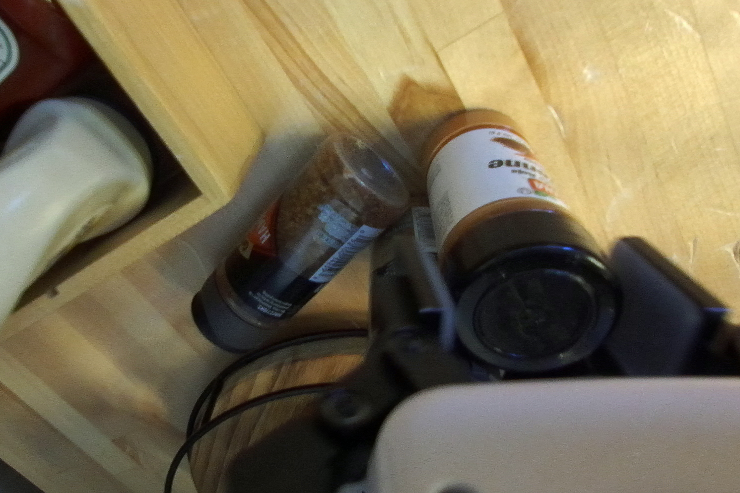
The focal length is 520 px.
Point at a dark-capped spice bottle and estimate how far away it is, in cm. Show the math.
Location: (307, 245)
Edge pixels: (264, 214), (336, 274)
Span in the image = sqrt((336 - 264)^2 + (274 - 214)^2) = 94 px
Real span: about 4.0 cm
Depth = focal length * real span / span in the image = 520 * 4.0 / 94 = 22.1 cm
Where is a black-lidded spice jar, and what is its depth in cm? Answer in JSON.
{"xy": [491, 181], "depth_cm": 16.2}
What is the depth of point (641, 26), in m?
0.195
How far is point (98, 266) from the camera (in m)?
0.188
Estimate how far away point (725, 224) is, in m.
0.231
